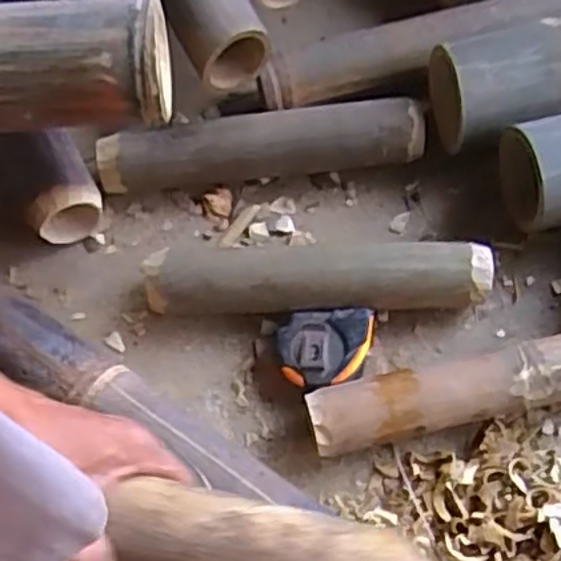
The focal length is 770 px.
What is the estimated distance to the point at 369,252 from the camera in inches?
21.80

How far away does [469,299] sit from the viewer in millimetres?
557

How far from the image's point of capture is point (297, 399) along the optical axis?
564 mm

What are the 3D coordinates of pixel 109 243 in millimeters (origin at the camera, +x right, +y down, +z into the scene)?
(-135, -26, 628)

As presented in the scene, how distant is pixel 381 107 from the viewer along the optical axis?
60.2 cm

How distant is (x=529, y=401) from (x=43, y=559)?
13.70 inches

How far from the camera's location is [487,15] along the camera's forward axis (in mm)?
616

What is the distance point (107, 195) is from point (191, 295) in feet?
0.41

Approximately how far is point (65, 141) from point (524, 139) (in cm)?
33.8

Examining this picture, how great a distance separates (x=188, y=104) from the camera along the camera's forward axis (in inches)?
25.78

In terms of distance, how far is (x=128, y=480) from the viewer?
1.296ft

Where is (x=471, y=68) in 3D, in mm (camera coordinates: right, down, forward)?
(135, -146, 567)

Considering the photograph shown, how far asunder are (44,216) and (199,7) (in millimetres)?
184

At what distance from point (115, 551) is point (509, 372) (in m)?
0.28

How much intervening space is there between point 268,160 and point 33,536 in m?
0.39

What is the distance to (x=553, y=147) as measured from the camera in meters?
0.54

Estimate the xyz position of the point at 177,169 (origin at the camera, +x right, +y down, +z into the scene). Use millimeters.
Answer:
(-78, -81, 614)

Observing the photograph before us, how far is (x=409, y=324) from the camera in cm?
58.5
